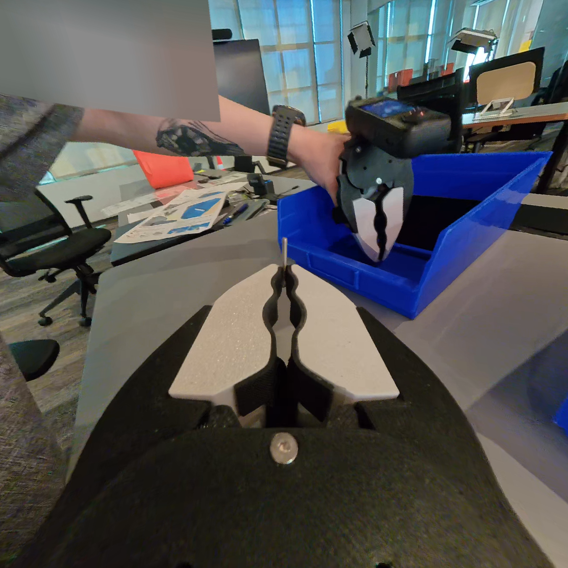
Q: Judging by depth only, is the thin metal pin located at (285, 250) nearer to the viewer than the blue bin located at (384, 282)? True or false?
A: True
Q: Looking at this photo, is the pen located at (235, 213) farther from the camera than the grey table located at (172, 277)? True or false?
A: True
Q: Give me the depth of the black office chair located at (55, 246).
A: 1.619 meters
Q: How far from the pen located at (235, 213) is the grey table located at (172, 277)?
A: 0.345 meters
